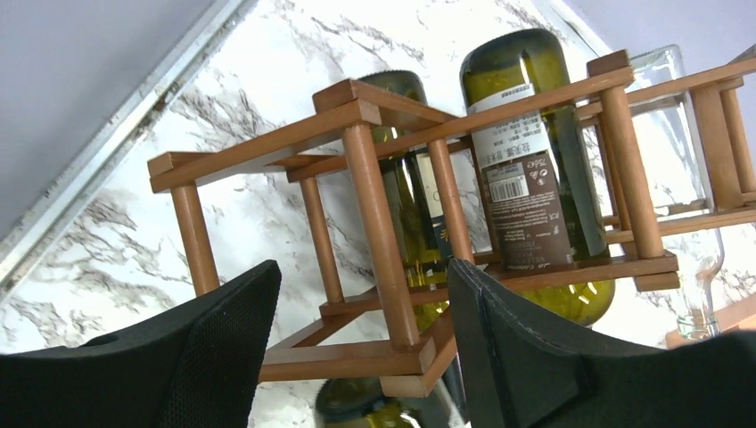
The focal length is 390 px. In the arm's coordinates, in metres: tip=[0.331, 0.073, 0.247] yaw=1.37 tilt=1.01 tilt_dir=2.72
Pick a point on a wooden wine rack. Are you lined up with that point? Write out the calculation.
Wooden wine rack: pixel (407, 358)
Where the gripper would land if it went straight down: (289, 262)
Gap right in the picture ≈ 0.018 m
Gap up in the picture ≈ -0.035 m
Picture right, in the arm's axes = (cos(yaw), sin(yaw)) = (cos(1.37), sin(1.37)) = (0.199, 0.980)
Picture up, in the arm's axes = (-sin(yaw), cos(yaw)) = (-0.980, 0.199)
Move = gap right × picture right + gap up × picture up = 0.018 × (0.199, 0.980) + (-0.035) × (-0.980, 0.199) = (0.038, 0.011) m
Target = tip + move = (0.331, 0.073) + (0.038, 0.011) = (0.369, 0.084) m
Length of the move = √(0.038² + 0.011²) = 0.040 m
Lined up (within 0.02 m)? 0.040 ≥ 0.02, so no
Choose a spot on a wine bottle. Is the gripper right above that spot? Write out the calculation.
Wine bottle: pixel (537, 186)
Where the gripper would land if it went straight down: (289, 262)
Gap right in the picture ≈ 0.135 m
Gap up in the picture ≈ 0.050 m
Picture right, in the arm's axes = (cos(yaw), sin(yaw)) = (cos(1.37), sin(1.37)) = (0.199, 0.980)
Picture up, in the arm's axes = (-sin(yaw), cos(yaw)) = (-0.980, 0.199)
Move = gap right × picture right + gap up × picture up = 0.135 × (0.199, 0.980) + 0.050 × (-0.980, 0.199) = (-0.022, 0.142) m
Target = tip + move = (0.331, 0.073) + (-0.022, 0.142) = (0.309, 0.215) m
Length of the move = √((-0.022)² + 0.142²) = 0.144 m
Lined up (within 0.02 m)? 0.144 ≥ 0.02, so no
